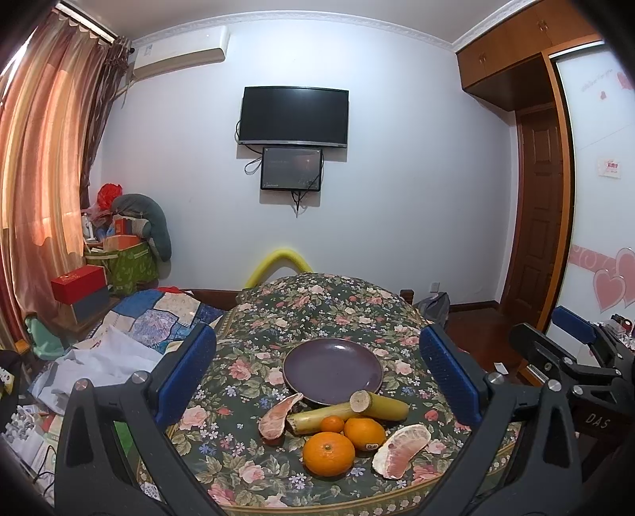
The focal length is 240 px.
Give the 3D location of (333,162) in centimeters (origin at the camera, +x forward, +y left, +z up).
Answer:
(158.9, -10.4, 64.0)

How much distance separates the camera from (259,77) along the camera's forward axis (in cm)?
138.3

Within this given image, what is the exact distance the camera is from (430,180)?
5.494 ft

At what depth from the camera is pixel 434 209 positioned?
1734mm

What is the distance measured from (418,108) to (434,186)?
0.637 m

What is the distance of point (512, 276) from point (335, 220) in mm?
1775

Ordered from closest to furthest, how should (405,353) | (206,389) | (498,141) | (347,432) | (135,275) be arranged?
1. (347,432)
2. (206,389)
3. (405,353)
4. (135,275)
5. (498,141)

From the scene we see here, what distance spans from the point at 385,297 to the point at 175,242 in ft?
5.006

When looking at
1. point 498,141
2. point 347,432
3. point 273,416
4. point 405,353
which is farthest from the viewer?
point 498,141

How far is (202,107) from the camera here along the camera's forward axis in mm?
1395

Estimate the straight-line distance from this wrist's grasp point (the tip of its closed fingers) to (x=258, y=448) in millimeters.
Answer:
271

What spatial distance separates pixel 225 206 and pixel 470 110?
219.0cm

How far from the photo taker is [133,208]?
132.8cm

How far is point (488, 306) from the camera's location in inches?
79.76

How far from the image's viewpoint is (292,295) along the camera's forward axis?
834 millimetres

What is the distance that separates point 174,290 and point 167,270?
2.468 feet

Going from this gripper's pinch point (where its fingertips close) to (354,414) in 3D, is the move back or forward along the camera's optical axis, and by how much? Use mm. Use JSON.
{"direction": "forward", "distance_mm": 181}

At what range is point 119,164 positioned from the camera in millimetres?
1391

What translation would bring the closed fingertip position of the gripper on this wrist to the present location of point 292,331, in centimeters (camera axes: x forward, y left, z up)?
(50.3, 6.9, -16.9)

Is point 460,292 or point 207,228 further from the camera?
point 460,292

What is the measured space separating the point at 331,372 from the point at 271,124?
1509 millimetres

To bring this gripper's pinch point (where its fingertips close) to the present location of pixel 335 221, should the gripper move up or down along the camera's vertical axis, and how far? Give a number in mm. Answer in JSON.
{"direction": "up", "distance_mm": 276}

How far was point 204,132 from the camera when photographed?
1.447m

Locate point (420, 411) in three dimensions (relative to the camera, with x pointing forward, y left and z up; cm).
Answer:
(32.8, -17.4, -26.6)

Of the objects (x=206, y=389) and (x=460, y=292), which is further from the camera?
(x=460, y=292)

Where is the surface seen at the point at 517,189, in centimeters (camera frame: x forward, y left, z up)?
(167.7, -190.0, 63.5)

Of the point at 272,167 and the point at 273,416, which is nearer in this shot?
the point at 273,416
